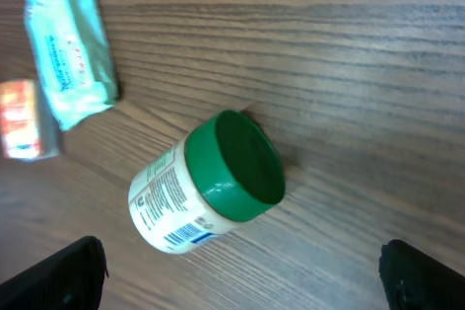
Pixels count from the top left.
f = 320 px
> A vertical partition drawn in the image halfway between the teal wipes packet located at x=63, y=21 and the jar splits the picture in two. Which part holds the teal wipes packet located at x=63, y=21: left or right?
Left.
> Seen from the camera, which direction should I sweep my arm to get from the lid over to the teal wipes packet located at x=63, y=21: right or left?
Left.
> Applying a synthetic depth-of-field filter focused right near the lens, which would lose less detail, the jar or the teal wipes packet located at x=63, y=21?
The jar.
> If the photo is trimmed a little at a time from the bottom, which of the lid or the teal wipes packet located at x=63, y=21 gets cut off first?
The lid.
